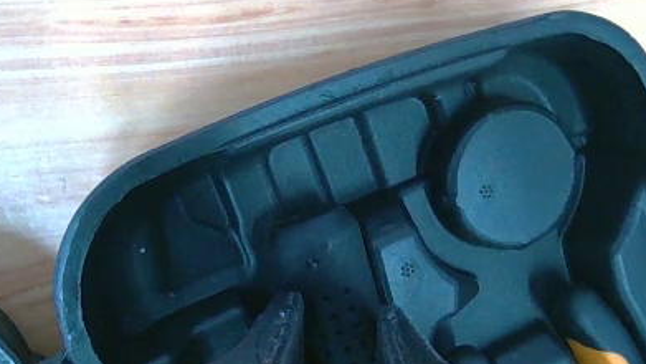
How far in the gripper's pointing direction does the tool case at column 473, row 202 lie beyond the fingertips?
2.5 centimetres
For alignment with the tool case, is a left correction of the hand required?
no
